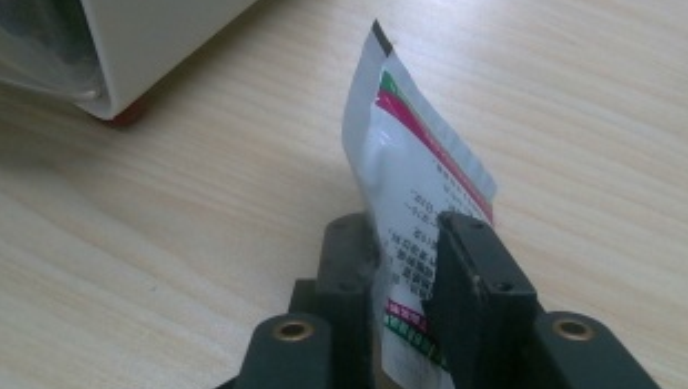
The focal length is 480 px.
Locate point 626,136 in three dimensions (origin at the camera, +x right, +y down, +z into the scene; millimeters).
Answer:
(113, -23, 190)

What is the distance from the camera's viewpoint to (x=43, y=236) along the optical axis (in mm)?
128

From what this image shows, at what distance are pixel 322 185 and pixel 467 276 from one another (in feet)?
0.261

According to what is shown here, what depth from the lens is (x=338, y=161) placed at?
15.9cm

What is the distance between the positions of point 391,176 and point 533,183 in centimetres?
9.4

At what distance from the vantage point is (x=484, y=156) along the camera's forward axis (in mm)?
171

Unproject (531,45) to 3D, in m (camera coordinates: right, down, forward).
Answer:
(0.086, -0.068, 0.220)

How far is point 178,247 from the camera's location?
0.132 m

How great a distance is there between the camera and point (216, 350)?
11.6cm

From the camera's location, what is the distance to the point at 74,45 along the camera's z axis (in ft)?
0.378

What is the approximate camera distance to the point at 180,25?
14.1 cm

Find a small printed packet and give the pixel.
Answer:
(422, 176)

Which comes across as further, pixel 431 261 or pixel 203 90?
pixel 203 90

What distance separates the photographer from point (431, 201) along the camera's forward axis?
0.323 ft

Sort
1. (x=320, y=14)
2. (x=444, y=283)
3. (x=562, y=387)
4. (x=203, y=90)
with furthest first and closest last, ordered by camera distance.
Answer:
(x=320, y=14), (x=203, y=90), (x=444, y=283), (x=562, y=387)

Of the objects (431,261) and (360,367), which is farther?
(431,261)

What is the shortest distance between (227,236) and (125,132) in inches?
2.01

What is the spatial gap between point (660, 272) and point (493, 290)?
0.112m
